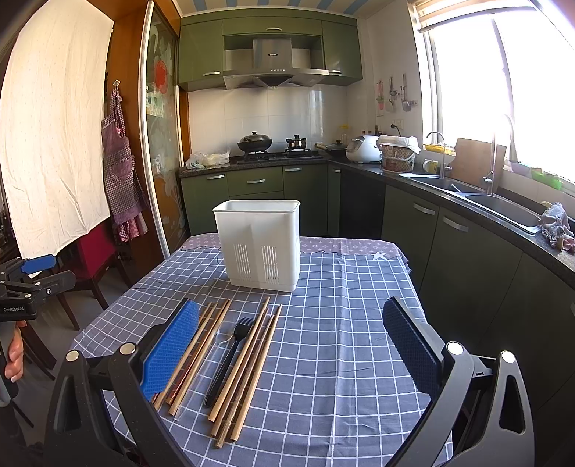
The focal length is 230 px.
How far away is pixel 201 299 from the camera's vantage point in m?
0.395

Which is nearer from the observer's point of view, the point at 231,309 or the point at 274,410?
the point at 274,410

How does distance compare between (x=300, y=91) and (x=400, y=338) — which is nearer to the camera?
(x=400, y=338)

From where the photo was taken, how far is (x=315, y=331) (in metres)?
0.318

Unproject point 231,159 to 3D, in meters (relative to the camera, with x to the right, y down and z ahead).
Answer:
(-0.561, -0.748, 2.143)

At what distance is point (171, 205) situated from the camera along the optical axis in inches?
61.35

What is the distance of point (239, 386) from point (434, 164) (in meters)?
1.514

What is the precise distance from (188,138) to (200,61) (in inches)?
31.80

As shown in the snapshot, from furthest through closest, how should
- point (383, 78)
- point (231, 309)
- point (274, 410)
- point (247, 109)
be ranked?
point (247, 109)
point (383, 78)
point (231, 309)
point (274, 410)

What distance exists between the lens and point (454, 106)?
108.9 centimetres

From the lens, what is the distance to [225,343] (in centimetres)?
29.8

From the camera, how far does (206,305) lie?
0.379 meters

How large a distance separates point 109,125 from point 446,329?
2049mm

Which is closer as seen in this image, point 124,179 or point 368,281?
point 368,281

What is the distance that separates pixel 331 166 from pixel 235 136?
1.063m

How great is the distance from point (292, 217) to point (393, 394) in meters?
0.289

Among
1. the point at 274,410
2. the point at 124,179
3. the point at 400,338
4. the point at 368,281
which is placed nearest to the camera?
the point at 400,338

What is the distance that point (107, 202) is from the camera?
3.486ft

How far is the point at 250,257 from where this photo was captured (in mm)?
392

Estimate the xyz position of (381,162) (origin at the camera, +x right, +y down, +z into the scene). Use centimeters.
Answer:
(71.1, -54.5, 156.5)

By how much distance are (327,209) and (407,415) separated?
1968mm

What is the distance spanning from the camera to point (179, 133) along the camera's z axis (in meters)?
1.753

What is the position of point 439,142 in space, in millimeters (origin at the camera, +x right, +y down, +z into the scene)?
(1104, -673, 1279)
